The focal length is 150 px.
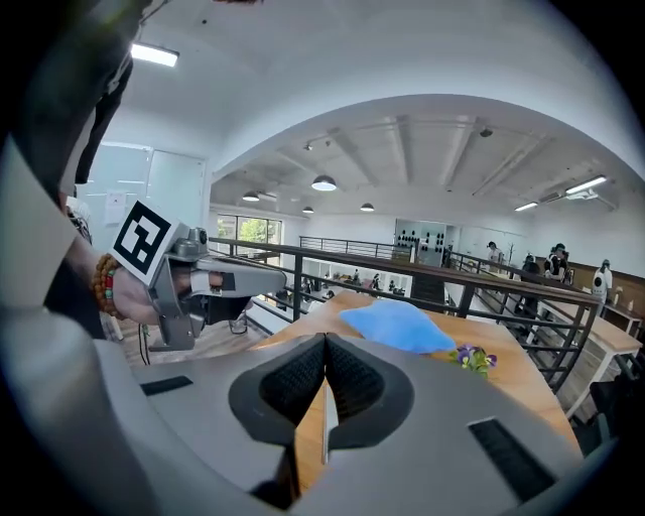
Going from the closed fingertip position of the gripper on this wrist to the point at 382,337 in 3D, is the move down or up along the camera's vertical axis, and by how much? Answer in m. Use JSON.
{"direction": "down", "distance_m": 0.149}

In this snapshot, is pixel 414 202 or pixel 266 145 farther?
pixel 414 202

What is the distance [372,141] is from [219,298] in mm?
4616

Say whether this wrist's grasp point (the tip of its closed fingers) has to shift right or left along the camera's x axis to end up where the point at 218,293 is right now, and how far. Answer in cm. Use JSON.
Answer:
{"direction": "left", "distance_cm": 10.7}

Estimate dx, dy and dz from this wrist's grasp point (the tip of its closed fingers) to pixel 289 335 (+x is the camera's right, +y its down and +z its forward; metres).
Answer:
(-0.115, 0.209, 0.392)

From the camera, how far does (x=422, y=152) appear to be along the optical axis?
3.340 metres

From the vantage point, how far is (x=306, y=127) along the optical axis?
118.8 cm

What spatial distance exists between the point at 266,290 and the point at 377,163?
18.295 ft

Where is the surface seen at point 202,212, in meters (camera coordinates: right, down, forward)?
(-2.088, -0.821, 2.145)

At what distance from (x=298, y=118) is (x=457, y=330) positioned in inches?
77.47

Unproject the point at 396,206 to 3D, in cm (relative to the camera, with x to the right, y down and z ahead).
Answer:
(301.2, -226.6, 587.3)

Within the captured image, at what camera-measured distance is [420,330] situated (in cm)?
37.0

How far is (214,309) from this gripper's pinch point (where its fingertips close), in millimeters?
155

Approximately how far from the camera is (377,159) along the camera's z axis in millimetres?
4157

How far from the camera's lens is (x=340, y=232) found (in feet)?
23.117

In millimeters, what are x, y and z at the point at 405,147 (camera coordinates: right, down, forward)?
(2210, -3073, 3338)

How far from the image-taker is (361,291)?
3.546ft

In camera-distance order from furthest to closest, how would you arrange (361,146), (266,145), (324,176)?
(361,146)
(324,176)
(266,145)

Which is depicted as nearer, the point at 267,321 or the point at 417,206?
the point at 267,321

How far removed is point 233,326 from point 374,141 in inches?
189.01

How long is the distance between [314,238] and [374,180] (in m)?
3.758

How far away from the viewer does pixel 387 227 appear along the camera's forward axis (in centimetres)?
630.1

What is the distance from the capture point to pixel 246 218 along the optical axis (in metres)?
6.071

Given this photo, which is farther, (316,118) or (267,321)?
(267,321)

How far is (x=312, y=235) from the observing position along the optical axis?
7.609 m

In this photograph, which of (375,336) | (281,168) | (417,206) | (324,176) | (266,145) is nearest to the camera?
(375,336)

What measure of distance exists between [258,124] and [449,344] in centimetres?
257.4
